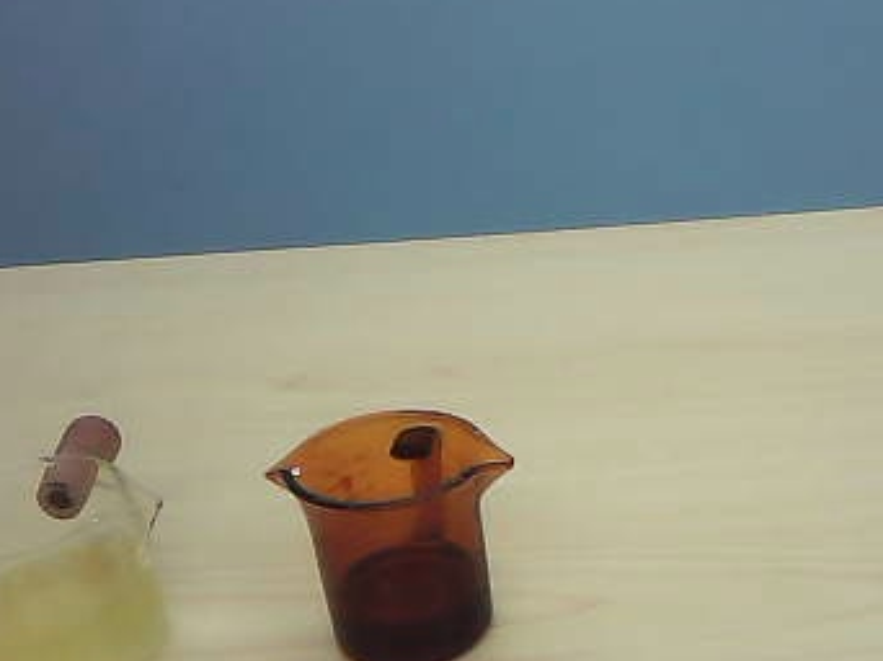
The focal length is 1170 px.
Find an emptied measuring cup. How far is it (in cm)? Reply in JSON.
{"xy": [409, 504], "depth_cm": 32.5}
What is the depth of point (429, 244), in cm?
70.3
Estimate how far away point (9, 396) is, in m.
0.547
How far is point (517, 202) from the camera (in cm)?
182.3
